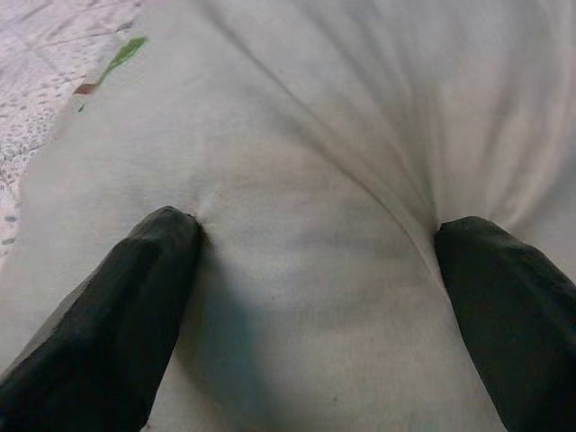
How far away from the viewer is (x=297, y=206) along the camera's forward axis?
0.305 ft

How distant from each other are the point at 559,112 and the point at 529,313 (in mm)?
71

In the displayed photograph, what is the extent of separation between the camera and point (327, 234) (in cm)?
9.2

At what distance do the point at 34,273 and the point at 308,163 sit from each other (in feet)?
0.29

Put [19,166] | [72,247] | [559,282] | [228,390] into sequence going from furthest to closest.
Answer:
[19,166]
[72,247]
[228,390]
[559,282]

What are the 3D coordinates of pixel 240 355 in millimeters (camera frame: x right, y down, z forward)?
(-11, 34, 87)

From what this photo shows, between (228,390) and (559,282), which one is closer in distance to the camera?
(559,282)

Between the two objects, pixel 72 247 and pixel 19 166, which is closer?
pixel 72 247

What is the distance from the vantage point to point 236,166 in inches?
3.85

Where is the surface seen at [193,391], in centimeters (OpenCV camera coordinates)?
(-2.2, 4.3, 8.7)

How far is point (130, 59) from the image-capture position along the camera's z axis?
0.444 feet

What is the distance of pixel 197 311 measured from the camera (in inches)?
3.68

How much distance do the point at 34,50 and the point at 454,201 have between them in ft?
1.61

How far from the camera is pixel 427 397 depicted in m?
0.08

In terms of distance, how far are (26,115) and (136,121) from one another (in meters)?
0.30

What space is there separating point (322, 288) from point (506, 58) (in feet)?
0.29

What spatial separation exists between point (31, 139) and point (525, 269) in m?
0.37

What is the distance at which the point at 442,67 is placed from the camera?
0.367 ft

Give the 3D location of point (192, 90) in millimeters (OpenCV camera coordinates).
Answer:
(-29, -37, 112)

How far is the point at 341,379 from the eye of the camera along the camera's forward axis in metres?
0.08

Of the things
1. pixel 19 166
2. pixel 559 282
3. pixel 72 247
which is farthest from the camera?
pixel 19 166

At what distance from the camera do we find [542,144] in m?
0.10

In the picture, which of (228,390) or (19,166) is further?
(19,166)
